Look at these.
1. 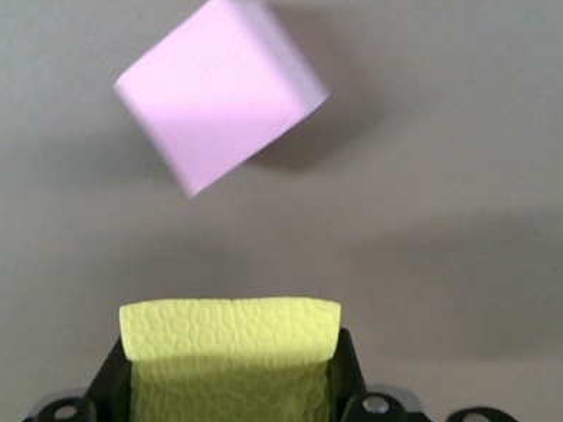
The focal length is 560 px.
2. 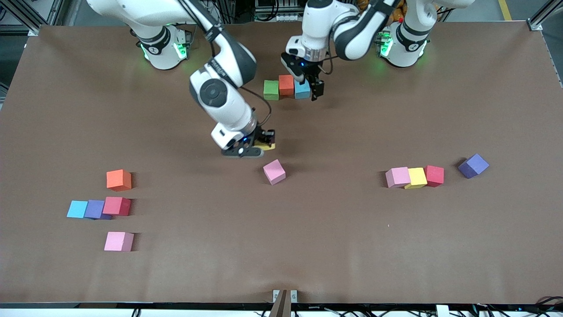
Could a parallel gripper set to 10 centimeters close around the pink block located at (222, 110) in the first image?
Yes.
